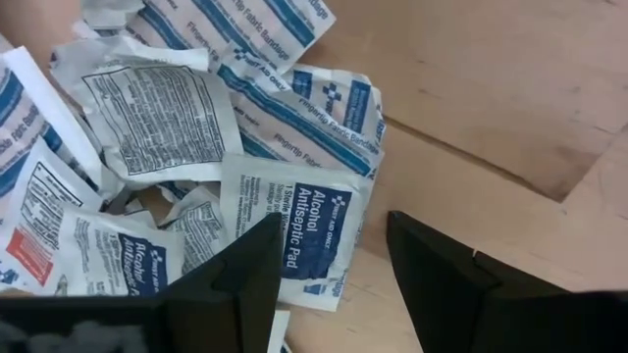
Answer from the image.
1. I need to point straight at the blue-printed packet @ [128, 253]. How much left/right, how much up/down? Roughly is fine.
left 3 in, down 0 in
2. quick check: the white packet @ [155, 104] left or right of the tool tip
left
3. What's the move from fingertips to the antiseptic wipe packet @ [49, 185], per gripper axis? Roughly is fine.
left 4 in, up 0 in, forward 0 in
